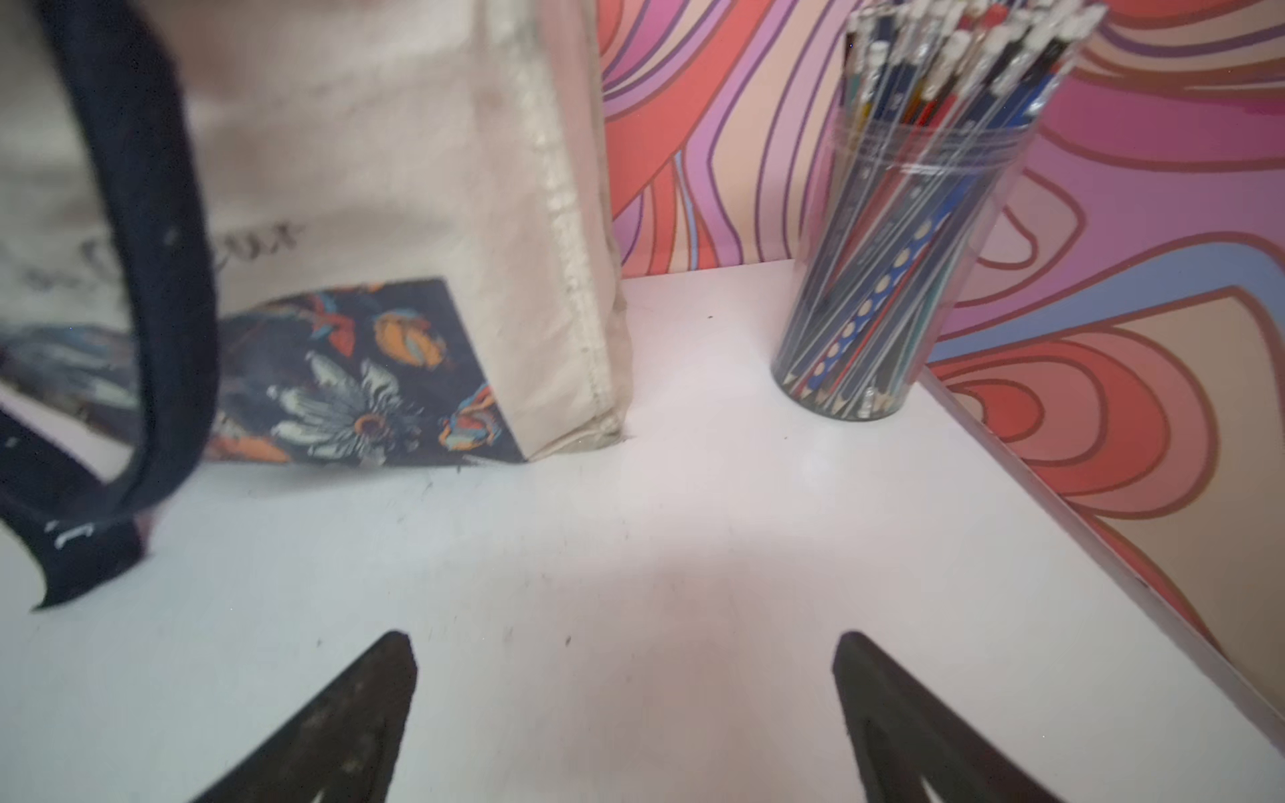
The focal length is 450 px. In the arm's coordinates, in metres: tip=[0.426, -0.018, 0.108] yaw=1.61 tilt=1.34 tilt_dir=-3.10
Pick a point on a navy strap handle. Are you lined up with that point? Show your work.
Navy strap handle: pixel (109, 57)
Where the gripper would land, going straight down: (624, 783)
Gap right in the picture: about -0.086 m
Gap up in the picture: about 0.050 m
Picture right, in the arm's axes = (cos(yaw), sin(yaw)) = (cos(1.61), sin(1.61)) = (-0.039, 0.999)
Picture up, in the arm's axes = (-sin(yaw), cos(yaw)) = (-0.999, -0.039)
Move = gap right * picture right + gap up * picture up = -0.086 * (-0.039, 0.999) + 0.050 * (-0.999, -0.039) = (-0.047, -0.088) m
New position = tip + move = (0.426, -0.018) + (-0.047, -0.088) = (0.379, -0.106) m
Distance to move = sqrt((-0.047)^2 + (-0.088)^2) = 0.100 m
Lined up (within 0.02 m)? 0.100 >= 0.02, so no
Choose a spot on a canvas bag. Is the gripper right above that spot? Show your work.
Canvas bag: pixel (395, 129)
Where the gripper would land, going straight down: (624, 783)
Gap right in the picture: about -0.060 m
Gap up in the picture: about 0.089 m
Picture right, in the arm's axes = (cos(yaw), sin(yaw)) = (cos(1.61), sin(1.61)) = (-0.039, 0.999)
Picture up, in the arm's axes = (-sin(yaw), cos(yaw)) = (-0.999, -0.039)
Move = gap right * picture right + gap up * picture up = -0.060 * (-0.039, 0.999) + 0.089 * (-0.999, -0.039) = (-0.087, -0.063) m
New position = tip + move = (0.426, -0.018) + (-0.087, -0.063) = (0.339, -0.081) m
Distance to move = sqrt((-0.087)^2 + (-0.063)^2) = 0.107 m
Lined up (within 0.02 m)? 0.107 >= 0.02, so no
